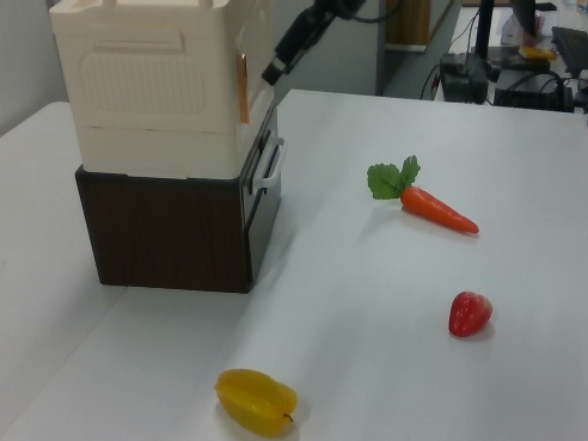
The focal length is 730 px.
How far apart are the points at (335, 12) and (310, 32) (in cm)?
4.7
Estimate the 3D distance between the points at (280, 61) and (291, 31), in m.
0.049
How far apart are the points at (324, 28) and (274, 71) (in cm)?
8.5
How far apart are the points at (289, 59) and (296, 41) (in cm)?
2.4
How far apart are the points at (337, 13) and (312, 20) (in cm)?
3.8
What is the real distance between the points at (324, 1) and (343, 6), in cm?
2.5
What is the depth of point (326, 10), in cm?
92.3
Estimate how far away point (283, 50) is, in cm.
93.0
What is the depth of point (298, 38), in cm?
91.7
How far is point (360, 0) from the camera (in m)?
0.925
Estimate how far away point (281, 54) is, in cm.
93.5
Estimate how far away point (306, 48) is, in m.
0.951
